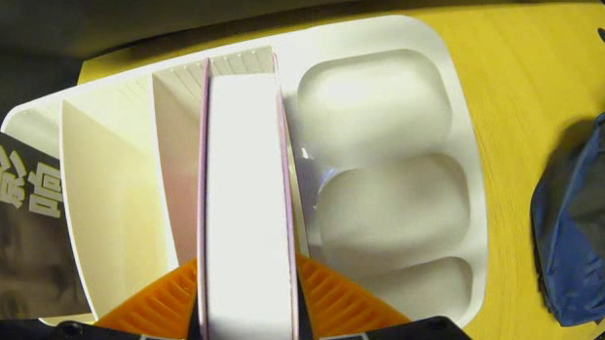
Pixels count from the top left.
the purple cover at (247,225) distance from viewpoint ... 0.117 m
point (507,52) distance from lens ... 0.357 m
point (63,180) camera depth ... 0.172 m
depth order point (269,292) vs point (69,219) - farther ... point (69,219)
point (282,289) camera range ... 0.109 m
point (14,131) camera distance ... 0.177 m
